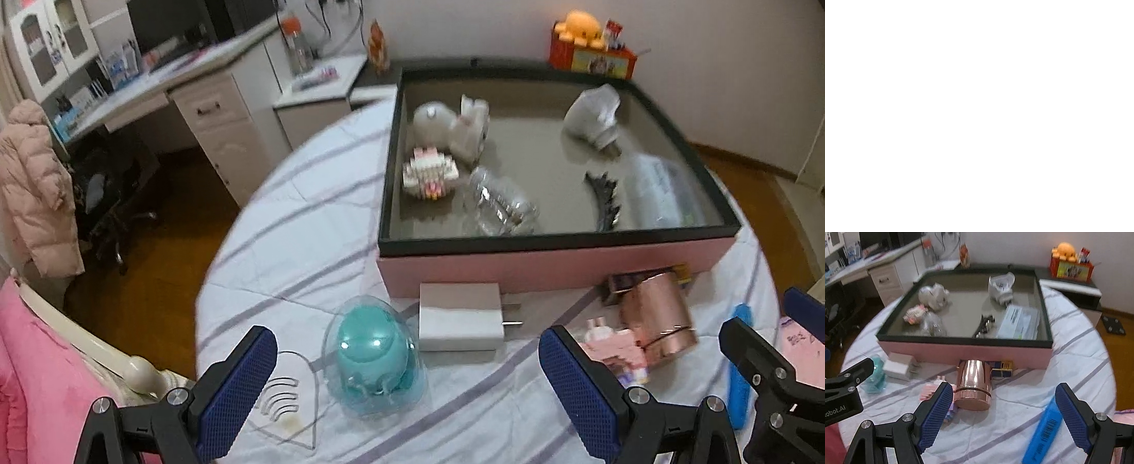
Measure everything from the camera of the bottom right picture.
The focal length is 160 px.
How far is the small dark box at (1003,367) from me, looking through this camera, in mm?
217 mm.
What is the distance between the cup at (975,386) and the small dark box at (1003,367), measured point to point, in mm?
55 mm.
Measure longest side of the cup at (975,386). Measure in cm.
6 cm.
